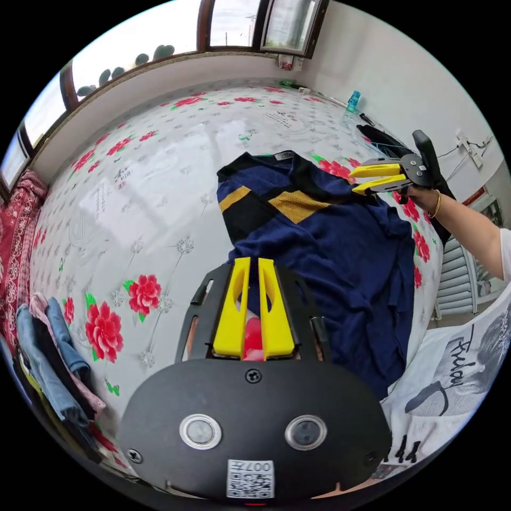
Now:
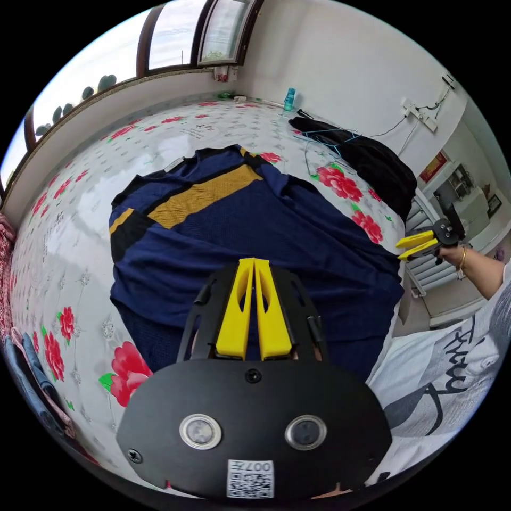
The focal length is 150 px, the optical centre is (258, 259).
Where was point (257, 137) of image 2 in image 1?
[339, 139]
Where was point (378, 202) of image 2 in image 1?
[428, 225]
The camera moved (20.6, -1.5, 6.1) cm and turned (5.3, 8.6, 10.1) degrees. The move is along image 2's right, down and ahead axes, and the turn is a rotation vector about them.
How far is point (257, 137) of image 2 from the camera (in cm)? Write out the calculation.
In image 1: (339, 139)
Lens distortion: too large to triangulate
Depth by eye ≈ 55.2 cm
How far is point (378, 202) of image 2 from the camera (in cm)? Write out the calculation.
In image 1: (428, 225)
Lens distortion: too large to triangulate
Depth by eye ≈ 49.8 cm
